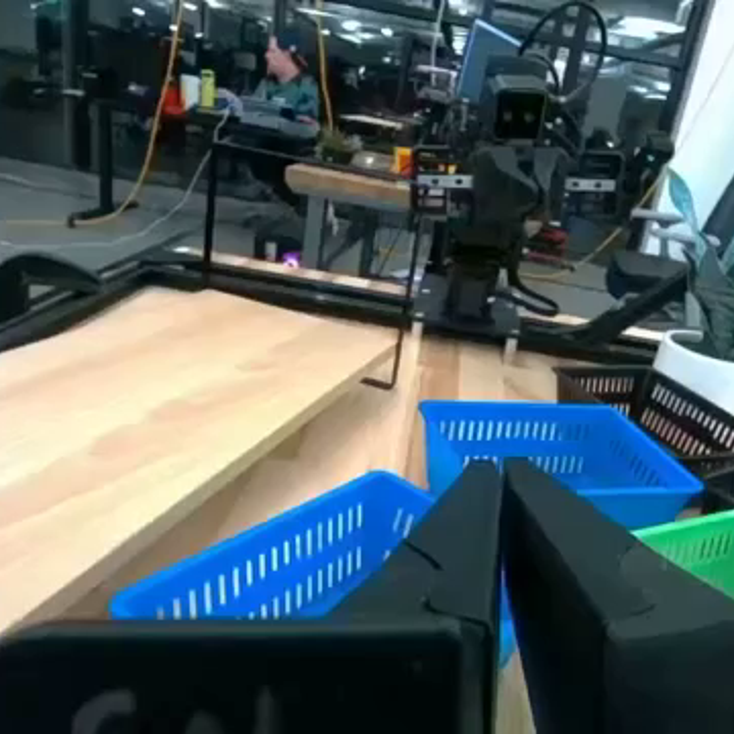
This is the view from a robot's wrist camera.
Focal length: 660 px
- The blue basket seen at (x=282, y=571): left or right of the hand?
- That's left.
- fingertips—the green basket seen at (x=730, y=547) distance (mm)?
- Estimated at 324 millimetres.
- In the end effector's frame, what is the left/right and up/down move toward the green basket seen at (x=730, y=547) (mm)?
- You'd move 159 millimetres right and 169 millimetres down.
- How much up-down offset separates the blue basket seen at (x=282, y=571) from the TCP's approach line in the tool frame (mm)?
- About 133 millimetres down.
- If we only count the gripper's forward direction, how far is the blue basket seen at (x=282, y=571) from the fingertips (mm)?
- 156 millimetres more.
